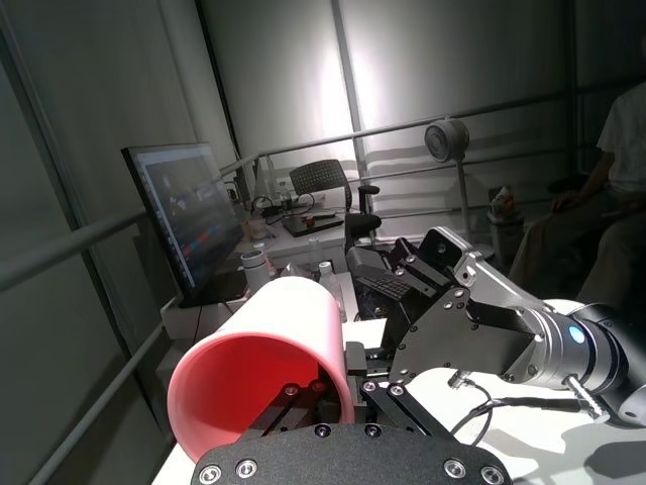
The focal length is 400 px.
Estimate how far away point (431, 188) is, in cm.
306.5
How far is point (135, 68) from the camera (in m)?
1.747
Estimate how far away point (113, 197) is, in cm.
138.6
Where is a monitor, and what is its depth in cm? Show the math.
Pixel: (178, 181)
Edges: (164, 145), (216, 269)
Size in pixels = √((216 - 164)² + (269 - 145)²) = 134 px
Actual size ≈ 35.8 cm
Distance from the camera = focal length × actual size / size in pixels = 400 × 35.8 / 134 = 106.9 cm
